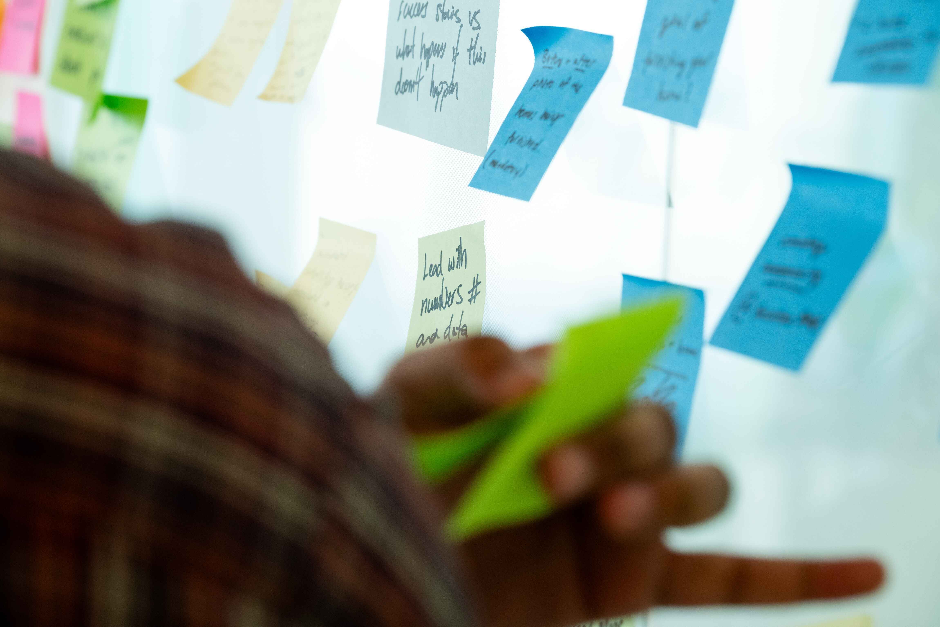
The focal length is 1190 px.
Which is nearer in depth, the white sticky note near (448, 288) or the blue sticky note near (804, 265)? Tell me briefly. The blue sticky note, it seems.
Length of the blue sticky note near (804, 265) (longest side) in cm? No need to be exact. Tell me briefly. Maybe 7 cm.
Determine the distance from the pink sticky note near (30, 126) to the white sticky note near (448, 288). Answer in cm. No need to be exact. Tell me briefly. Approximately 49 cm.
